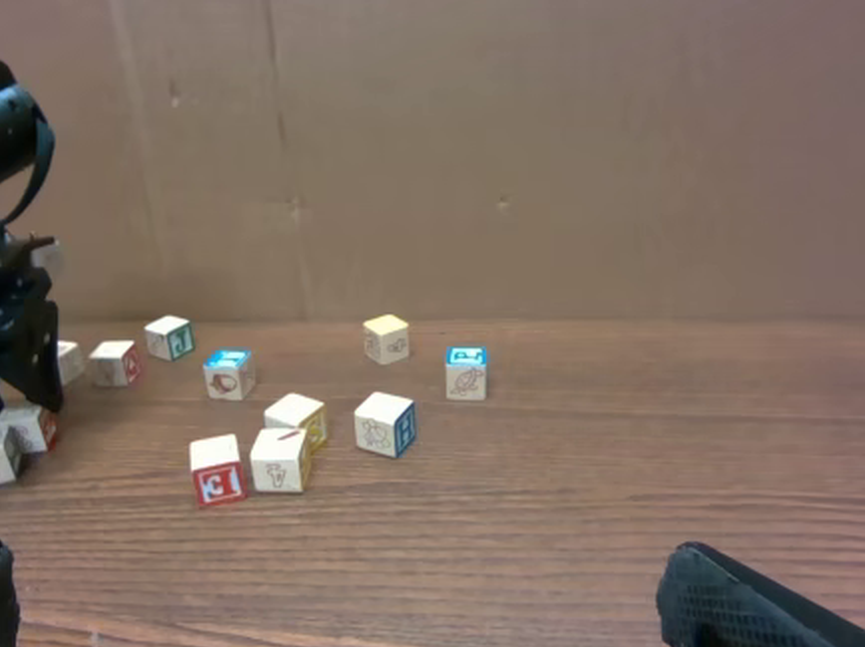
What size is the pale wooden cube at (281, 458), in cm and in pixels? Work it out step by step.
Real span ≈ 3.9 cm
Opposite edges: (281, 429), (281, 490)
Span in the image = 490 - 429 = 61 px
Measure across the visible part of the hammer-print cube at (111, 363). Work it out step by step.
Real span ≈ 4.1 cm
Opposite edges: (90, 363), (140, 363)
Span in the image = 140 - 90 = 50 px
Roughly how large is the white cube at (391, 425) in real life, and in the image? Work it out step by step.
Real span ≈ 4.1 cm
Opposite edges: (355, 425), (415, 425)
Span in the image = 415 - 355 = 60 px
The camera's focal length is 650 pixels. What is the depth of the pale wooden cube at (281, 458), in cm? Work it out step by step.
Depth = focal length * real span / span in the image = 650 * 3.9 / 61 = 41.6 cm
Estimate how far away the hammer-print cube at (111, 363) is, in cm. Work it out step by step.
Depth = focal length * real span / span in the image = 650 * 4.1 / 50 = 53.3 cm
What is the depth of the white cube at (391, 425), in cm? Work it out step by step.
Depth = focal length * real span / span in the image = 650 * 4.1 / 60 = 44.4 cm
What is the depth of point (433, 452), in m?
0.435
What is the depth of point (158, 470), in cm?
44.1
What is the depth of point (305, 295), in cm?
63.8
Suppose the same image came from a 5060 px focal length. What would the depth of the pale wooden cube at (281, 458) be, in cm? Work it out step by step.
Depth = focal length * real span / span in the image = 5060 * 3.9 / 61 = 323.5 cm
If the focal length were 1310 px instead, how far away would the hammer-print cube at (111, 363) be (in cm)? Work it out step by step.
Depth = focal length * real span / span in the image = 1310 * 4.1 / 50 = 107.4 cm
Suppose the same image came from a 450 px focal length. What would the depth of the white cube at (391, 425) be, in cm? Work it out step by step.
Depth = focal length * real span / span in the image = 450 * 4.1 / 60 = 30.7 cm
